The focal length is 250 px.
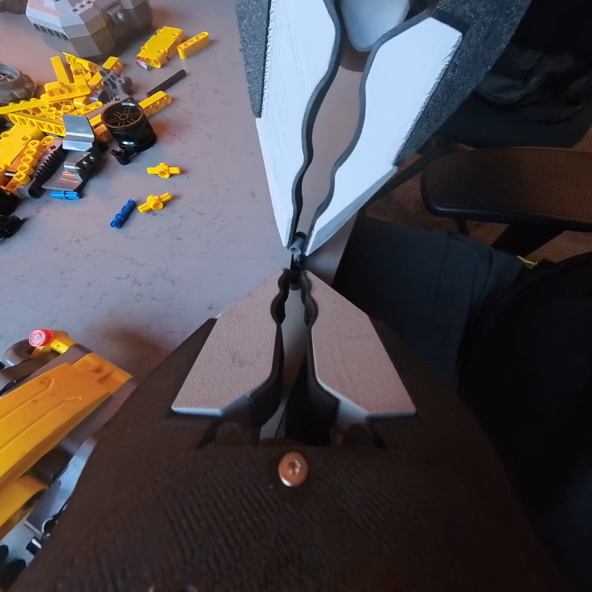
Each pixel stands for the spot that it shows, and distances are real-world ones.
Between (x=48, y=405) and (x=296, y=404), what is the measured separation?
10.4 centimetres

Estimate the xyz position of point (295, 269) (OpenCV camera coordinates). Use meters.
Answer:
(0.000, -0.017, 0.157)

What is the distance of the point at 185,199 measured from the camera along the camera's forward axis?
18.3cm

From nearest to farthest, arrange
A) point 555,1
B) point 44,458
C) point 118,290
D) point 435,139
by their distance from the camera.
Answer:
point 44,458 → point 118,290 → point 555,1 → point 435,139

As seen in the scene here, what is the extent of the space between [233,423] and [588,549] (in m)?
0.183

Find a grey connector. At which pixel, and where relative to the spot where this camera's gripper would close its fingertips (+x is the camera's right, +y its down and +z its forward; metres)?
[298, 246], offset (0.001, -0.014, -0.008)

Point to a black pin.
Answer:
[295,272]

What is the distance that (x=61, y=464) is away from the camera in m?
0.088

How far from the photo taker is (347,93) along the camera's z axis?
0.773ft

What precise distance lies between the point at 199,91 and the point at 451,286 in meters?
0.308

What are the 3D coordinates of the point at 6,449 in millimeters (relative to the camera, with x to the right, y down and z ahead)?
(-92, 49, 79)

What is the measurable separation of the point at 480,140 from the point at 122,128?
0.795 meters

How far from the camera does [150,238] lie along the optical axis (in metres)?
0.169

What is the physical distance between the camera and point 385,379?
0.073 meters

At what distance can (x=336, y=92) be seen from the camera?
236 millimetres

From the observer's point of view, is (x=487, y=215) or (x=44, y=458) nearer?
(x=44, y=458)

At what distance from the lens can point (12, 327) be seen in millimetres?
143

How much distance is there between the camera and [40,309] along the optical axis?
0.486 feet

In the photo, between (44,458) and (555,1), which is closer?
(44,458)

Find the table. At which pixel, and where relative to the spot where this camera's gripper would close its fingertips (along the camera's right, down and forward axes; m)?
(192, 288), offset (-0.065, 0.010, 0.004)
